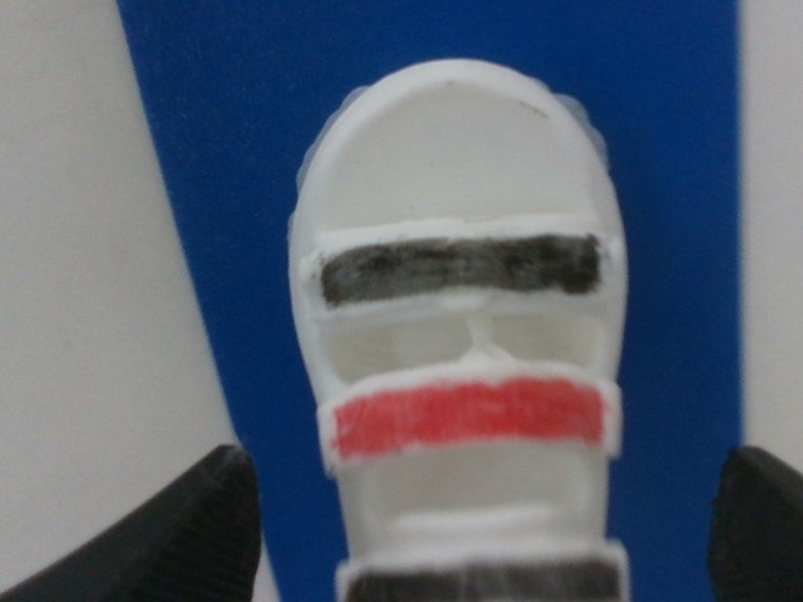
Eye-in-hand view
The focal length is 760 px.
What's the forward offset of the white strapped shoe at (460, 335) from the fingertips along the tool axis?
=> 0.7 cm
